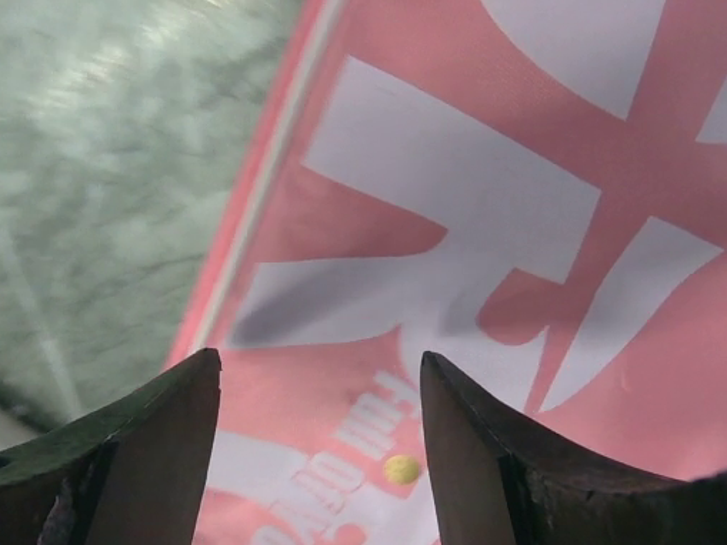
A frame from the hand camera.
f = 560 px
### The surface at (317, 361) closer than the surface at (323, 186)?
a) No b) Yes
a) No

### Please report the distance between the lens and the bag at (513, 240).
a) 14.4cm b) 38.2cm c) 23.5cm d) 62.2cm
a) 14.4cm

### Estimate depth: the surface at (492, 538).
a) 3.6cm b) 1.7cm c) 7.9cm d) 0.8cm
c) 7.9cm

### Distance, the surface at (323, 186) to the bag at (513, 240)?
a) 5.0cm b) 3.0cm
a) 5.0cm

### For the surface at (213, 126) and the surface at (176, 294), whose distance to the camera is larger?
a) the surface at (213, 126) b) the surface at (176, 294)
b) the surface at (176, 294)

